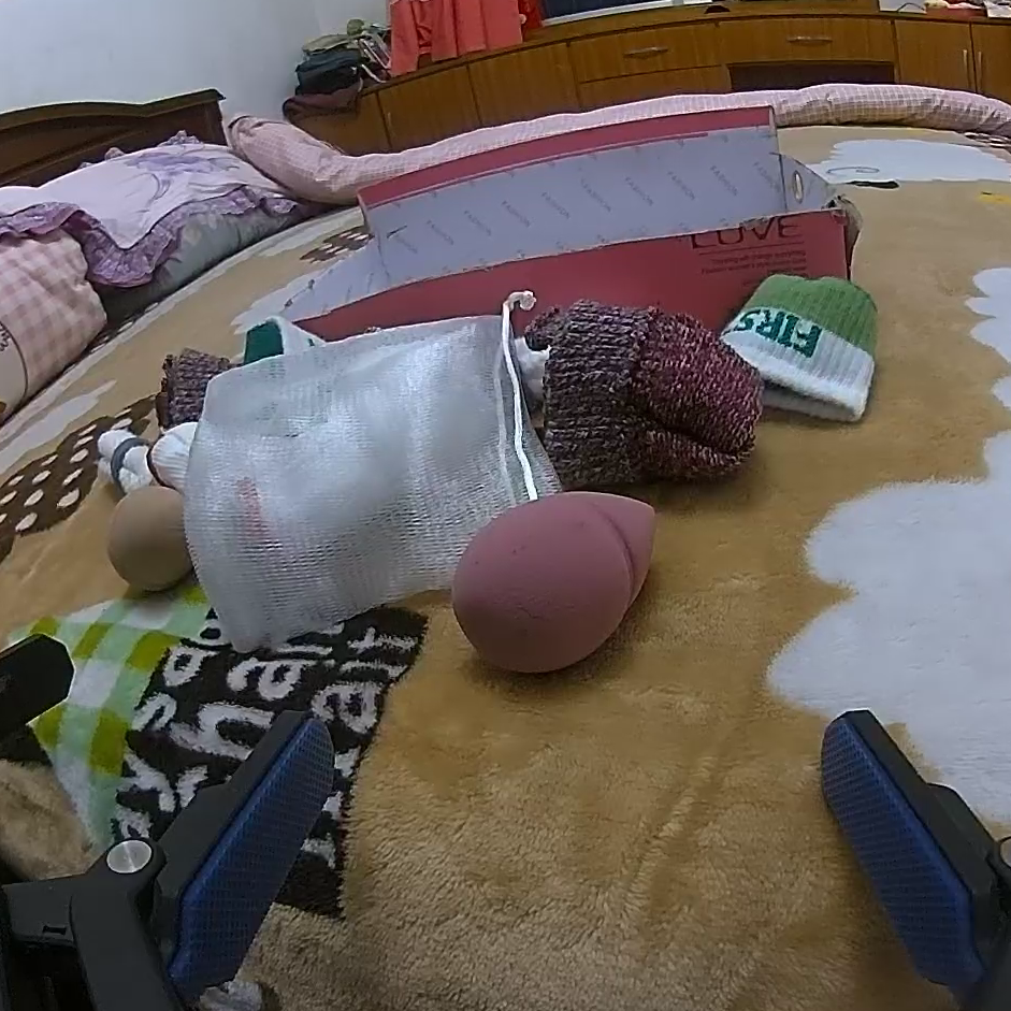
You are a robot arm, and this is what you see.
[INFO] the pink sponge at pixel (548, 581) depth from viewpoint: 0.141 meters
[INFO] the pink sponge at pixel (548, 581)_width: 0.043 meters
[INFO] the pink sponge at pixel (548, 581) / the tan sponge at pixel (148, 537) distance: 0.160 meters
[INFO] which farther the open red box at pixel (634, 242) vs the green-white sock at pixel (815, 344): the open red box
